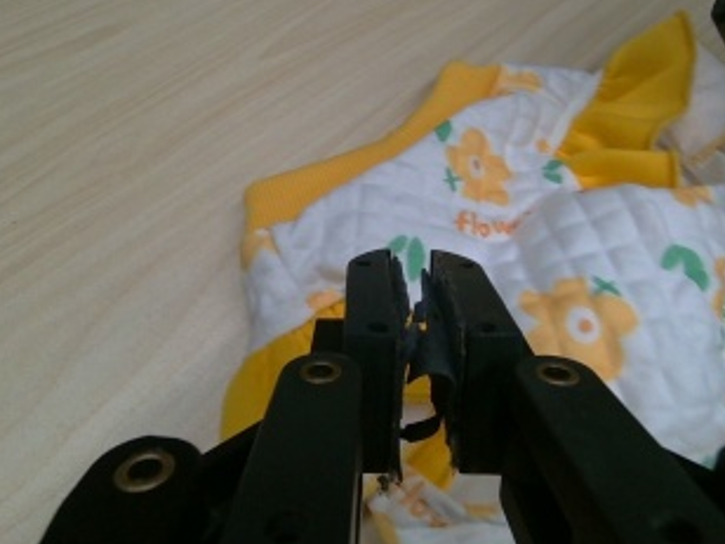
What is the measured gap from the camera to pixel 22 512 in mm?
143

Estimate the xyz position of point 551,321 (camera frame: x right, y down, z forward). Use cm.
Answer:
(4.6, 1.2, 12.3)

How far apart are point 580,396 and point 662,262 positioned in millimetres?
88

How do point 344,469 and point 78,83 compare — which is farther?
point 78,83

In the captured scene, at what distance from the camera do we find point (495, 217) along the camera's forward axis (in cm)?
17.3

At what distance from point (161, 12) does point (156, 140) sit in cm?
7.6

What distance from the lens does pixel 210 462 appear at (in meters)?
0.063

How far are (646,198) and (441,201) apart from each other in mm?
61

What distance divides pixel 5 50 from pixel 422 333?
0.235 metres

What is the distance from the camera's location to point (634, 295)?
126 millimetres

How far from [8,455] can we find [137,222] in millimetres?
83

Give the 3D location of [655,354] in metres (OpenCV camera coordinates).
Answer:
(0.068, 0.019, 0.118)

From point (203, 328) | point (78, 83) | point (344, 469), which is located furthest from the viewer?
point (78, 83)

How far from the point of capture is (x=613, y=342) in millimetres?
117

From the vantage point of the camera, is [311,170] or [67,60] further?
[67,60]

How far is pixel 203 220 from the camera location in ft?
0.618

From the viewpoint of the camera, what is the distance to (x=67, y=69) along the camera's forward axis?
21.6 centimetres

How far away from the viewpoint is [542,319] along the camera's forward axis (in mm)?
125

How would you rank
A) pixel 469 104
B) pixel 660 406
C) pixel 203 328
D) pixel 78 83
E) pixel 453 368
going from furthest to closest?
pixel 78 83 > pixel 469 104 > pixel 203 328 > pixel 660 406 > pixel 453 368

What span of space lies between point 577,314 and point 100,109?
19.6 centimetres

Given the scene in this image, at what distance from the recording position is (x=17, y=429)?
0.152 meters

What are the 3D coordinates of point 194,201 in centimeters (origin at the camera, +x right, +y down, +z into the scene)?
(-6.3, -2.6, 19.1)
